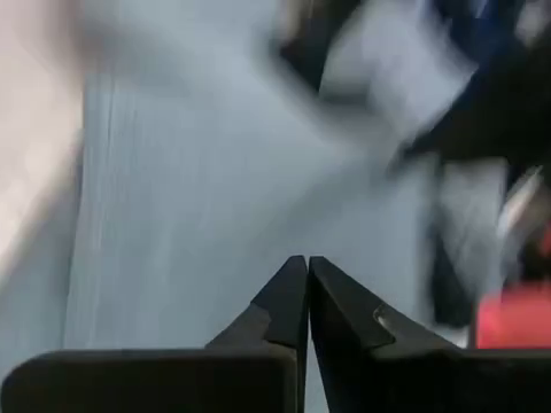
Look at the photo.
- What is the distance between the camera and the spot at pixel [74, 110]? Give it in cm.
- The spot at pixel [74, 110] sits 21 centimeters from the camera.
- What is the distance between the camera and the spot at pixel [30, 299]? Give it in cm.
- The spot at pixel [30, 299] sits 17 centimeters from the camera.
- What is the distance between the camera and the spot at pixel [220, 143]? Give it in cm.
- The spot at pixel [220, 143] sits 26 centimeters from the camera.
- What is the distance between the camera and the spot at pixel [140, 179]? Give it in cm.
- The spot at pixel [140, 179] sits 22 centimeters from the camera.
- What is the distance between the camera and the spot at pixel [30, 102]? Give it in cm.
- The spot at pixel [30, 102] sits 20 centimeters from the camera.
